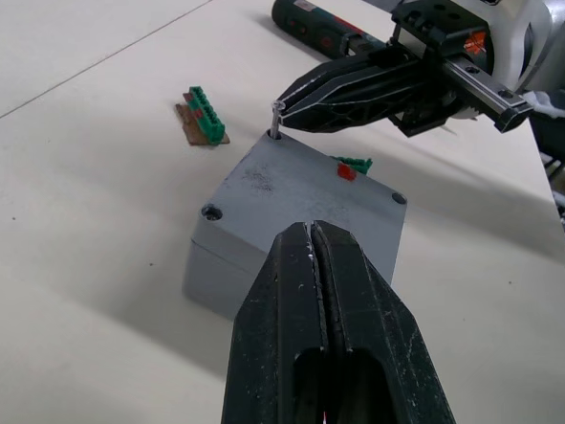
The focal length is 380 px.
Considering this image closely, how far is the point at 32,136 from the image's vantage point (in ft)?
0.638

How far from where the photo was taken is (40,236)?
0.159m

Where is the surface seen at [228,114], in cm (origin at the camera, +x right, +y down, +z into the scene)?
(-3.8, -6.8, 26.1)

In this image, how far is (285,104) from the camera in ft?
0.606

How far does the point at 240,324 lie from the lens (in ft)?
0.209

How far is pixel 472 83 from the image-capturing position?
163mm

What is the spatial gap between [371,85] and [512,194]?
0.212 metres

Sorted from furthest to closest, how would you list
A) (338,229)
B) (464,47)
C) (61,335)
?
1. (464,47)
2. (61,335)
3. (338,229)

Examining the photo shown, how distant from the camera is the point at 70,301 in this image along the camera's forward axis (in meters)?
0.146

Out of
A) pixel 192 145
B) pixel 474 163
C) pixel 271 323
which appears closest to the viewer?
pixel 271 323

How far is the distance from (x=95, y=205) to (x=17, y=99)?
9.2 cm

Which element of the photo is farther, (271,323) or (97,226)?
(97,226)

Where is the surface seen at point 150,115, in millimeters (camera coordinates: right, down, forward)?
(-85, -62, 239)

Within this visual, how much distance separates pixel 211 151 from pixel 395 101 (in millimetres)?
110

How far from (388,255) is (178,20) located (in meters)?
0.295

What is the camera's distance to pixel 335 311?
6.2 centimetres

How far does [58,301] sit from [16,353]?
22mm

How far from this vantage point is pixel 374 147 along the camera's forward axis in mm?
291

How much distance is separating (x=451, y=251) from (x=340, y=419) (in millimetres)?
200

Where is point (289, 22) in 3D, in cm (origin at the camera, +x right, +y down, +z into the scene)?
(0.7, -19.1, 37.4)

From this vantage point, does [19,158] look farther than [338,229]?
Yes

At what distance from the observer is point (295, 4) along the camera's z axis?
1.208 ft

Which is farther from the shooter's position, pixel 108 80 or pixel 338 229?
pixel 108 80
